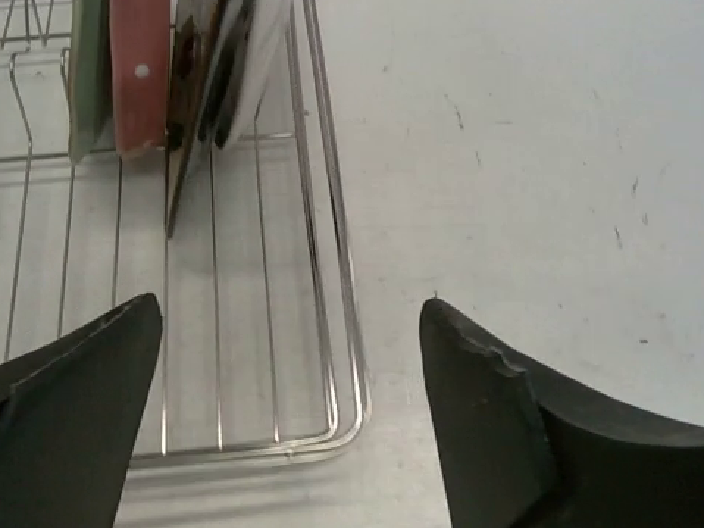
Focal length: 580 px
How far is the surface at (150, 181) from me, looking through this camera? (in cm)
About 38.9 centimeters
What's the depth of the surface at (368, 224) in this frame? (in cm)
About 38.3 centimeters
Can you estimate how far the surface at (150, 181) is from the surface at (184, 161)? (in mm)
About 134 millimeters
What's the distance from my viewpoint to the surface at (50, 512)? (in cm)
About 8.7 centimeters
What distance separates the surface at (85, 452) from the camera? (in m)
About 0.101 meters
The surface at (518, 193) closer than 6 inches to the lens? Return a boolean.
False
